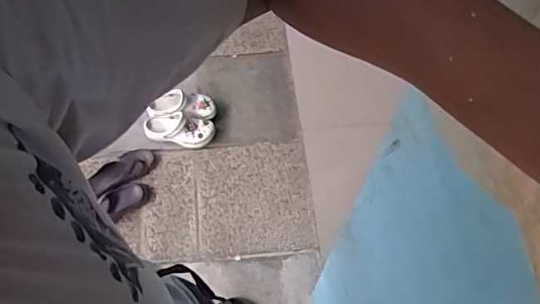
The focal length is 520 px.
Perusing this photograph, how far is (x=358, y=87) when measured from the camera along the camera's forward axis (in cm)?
209.1

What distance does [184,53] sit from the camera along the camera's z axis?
0.309 metres

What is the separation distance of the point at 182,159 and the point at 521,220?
156.9cm

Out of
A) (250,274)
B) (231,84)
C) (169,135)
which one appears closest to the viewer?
(250,274)

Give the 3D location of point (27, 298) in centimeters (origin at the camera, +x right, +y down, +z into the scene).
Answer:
(-10.3, 6.2, 22.2)

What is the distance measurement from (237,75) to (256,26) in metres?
0.242

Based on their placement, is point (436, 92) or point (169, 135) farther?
point (169, 135)

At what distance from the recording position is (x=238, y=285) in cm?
169.2

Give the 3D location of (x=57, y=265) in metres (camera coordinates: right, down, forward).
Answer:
(-0.099, 0.053, 0.243)

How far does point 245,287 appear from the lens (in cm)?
169.1

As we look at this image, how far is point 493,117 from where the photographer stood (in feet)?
0.850

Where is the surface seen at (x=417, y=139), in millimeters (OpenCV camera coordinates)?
(179, -15, 636)

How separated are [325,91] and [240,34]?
1.461 ft

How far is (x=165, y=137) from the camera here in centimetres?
189.0

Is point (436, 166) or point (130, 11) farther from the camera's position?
point (436, 166)

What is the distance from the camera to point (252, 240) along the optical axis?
176.5 cm

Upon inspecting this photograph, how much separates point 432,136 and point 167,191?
1.380 metres

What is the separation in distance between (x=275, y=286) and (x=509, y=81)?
1.513m

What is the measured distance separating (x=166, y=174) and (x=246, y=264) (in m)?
0.435

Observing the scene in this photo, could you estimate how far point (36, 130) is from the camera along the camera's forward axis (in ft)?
0.836

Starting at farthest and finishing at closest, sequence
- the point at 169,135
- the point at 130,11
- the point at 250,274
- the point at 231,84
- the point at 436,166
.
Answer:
the point at 231,84, the point at 169,135, the point at 250,274, the point at 436,166, the point at 130,11

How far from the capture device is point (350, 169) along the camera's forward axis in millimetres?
1868

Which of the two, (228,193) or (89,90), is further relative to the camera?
(228,193)
